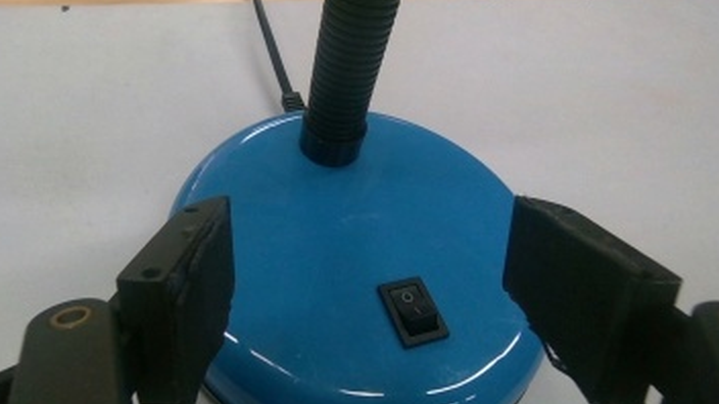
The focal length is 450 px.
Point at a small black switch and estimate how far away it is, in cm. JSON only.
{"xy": [409, 307], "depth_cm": 13.2}
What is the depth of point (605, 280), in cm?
7.2
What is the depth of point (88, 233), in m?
0.162
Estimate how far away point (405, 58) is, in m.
0.268
